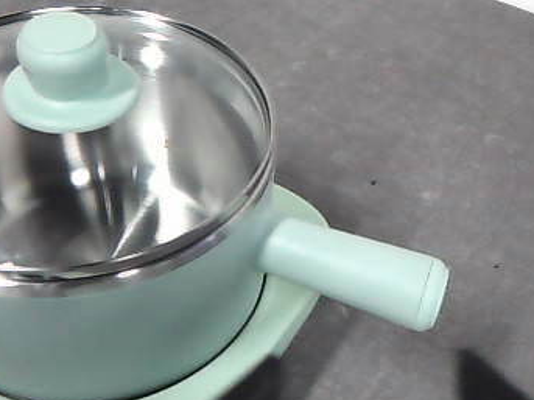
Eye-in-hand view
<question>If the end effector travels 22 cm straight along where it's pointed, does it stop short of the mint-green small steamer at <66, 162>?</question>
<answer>no</answer>
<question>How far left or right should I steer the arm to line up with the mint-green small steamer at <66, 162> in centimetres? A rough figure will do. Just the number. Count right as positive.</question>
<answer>-12</answer>
